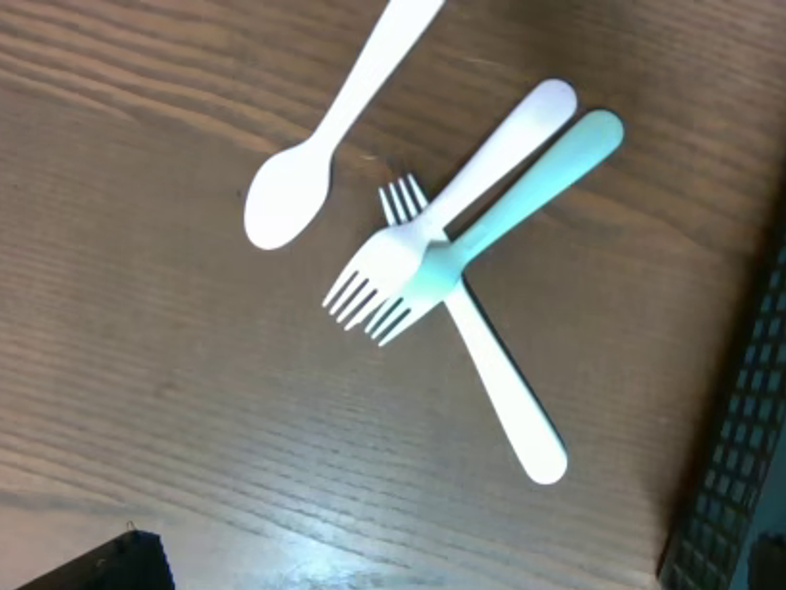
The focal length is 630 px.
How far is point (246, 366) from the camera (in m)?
0.298
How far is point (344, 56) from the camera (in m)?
0.299
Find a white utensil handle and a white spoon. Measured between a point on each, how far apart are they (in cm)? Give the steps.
White utensil handle: pixel (535, 441), depth ~ 30.5 cm
White spoon: pixel (287, 193), depth ~ 29.5 cm
Offset across the image ~ 16.8 cm
Depth offset = 30.5 - 29.5 = 1.0 cm
Distance = sqrt(offset across the image**2 + depth offset**2) = sqrt(16.8**2 + 1.0**2) = 16.8 cm
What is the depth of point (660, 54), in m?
0.308
